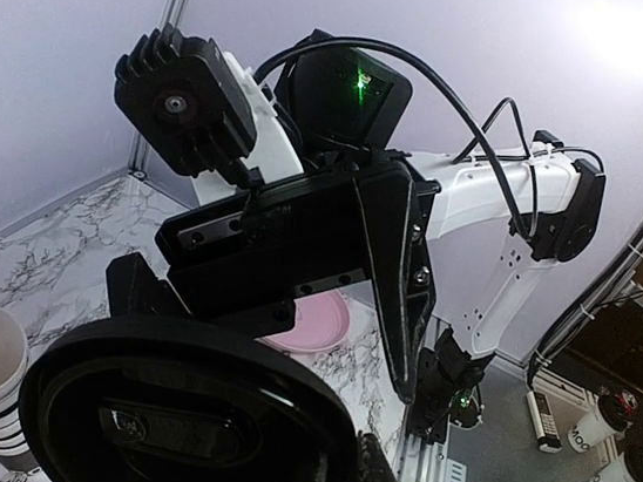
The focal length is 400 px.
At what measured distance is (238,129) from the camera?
134mm

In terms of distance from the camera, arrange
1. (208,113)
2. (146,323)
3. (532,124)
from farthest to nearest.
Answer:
1. (532,124)
2. (208,113)
3. (146,323)

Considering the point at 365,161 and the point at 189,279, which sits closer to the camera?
the point at 189,279

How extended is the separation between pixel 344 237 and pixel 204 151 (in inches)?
2.70

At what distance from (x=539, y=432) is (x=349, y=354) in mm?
407

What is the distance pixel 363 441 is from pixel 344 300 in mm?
623

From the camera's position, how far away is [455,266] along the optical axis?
0.76 metres

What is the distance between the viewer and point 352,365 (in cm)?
61.8

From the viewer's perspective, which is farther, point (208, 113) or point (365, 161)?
point (365, 161)

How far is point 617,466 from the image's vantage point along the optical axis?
0.50 meters

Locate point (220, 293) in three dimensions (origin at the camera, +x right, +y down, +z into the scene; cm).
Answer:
(-4.9, 2.5, 18.5)

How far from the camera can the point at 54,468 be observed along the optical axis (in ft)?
0.26

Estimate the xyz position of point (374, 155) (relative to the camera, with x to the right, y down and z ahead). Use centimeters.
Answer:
(3.2, -5.2, 23.6)

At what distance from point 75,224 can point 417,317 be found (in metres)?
0.67

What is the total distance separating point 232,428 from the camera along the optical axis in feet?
0.30

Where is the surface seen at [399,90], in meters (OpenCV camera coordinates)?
(0.046, -0.090, 0.222)

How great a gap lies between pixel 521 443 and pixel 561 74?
2.156 feet

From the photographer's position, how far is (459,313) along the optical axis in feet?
2.63

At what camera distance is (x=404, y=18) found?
1.929 feet

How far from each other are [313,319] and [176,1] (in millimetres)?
674

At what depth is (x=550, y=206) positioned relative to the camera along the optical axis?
1.100 ft

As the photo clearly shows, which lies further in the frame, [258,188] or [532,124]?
[532,124]

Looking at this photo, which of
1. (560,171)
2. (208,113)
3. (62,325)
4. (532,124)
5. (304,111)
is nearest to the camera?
(208,113)
